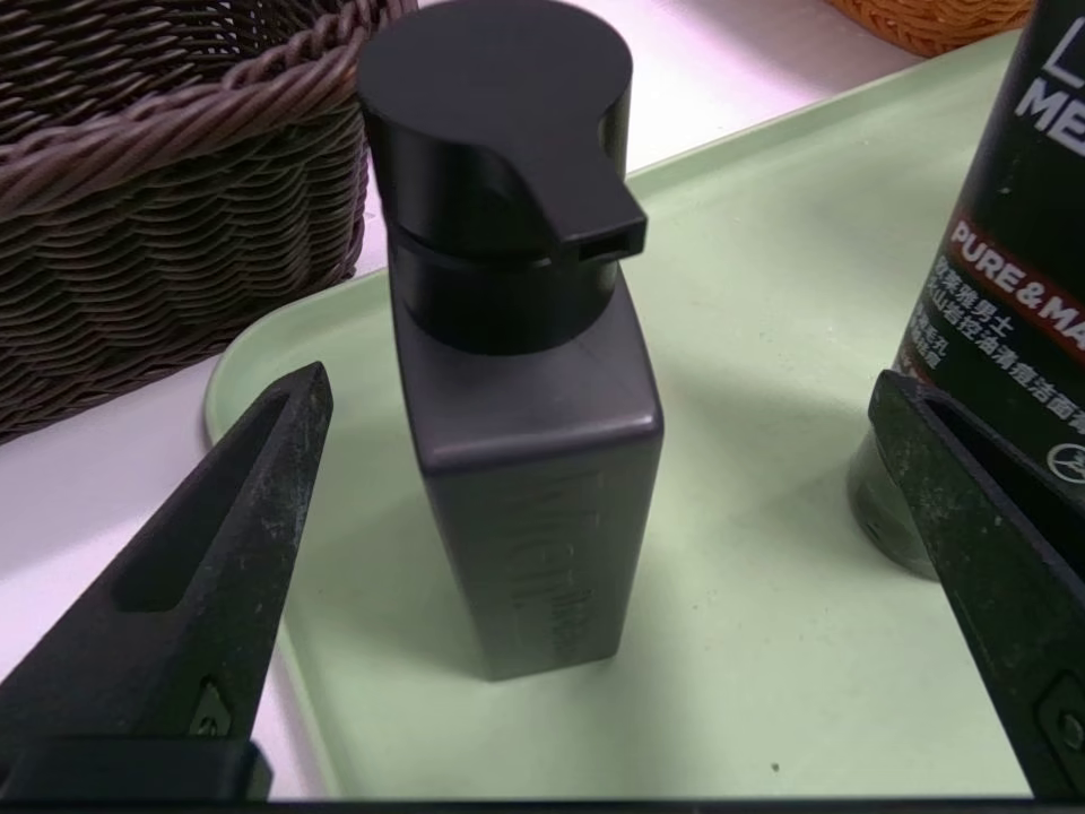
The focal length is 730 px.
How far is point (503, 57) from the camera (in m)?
0.079
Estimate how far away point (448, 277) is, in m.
0.087
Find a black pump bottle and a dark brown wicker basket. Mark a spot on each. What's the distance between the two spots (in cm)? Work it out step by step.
Black pump bottle: at (544, 452), depth ≈ 9.3 cm
Dark brown wicker basket: at (80, 215), depth ≈ 15.5 cm
Offset across the image ≈ 11.0 cm
Depth offset = 15.5 - 9.3 = 6.2 cm
Straight-line distance = √(offset across the image² + depth offset²) = √(11.0² + 6.2²) = 12.6 cm
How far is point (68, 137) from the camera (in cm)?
14.6
